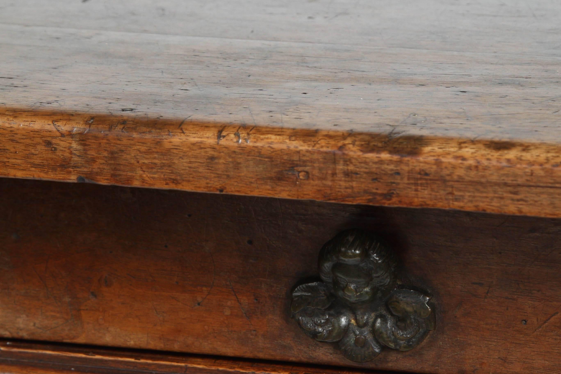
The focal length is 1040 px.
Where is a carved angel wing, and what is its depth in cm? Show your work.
Location: (318, 312)
Edge pixels: (298, 286), (340, 339)
Apparent size = √((340 - 298)² + (339 - 286)²) = 68 px
Actual size ≈ 2.5 cm
Distance from the camera = focal length · actual size / apparent size = 1040 · 2.5 / 68 = 38.2 cm
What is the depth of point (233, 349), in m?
0.404
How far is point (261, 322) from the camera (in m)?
0.397
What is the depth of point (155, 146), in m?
0.334
